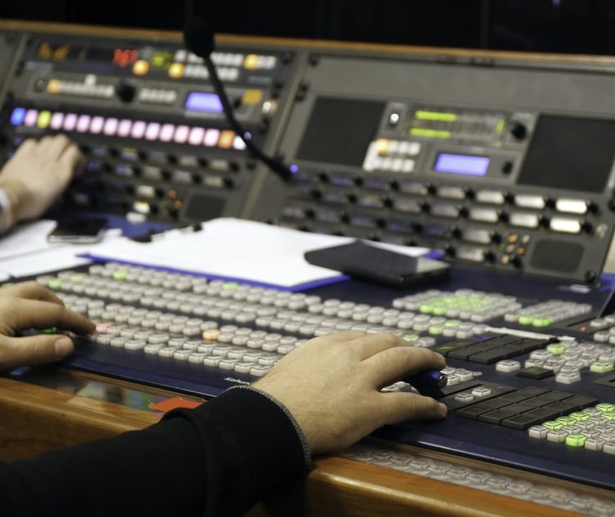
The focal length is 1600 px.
> What's the real length of the paper document at (234, 252), longest dimension? I need it in metres.
0.36
> What's the microphone windscreen's width? I need it in metres.
0.03
> How much distance separates the camera from the paper document at (234, 252)? I need it in metres.
1.70
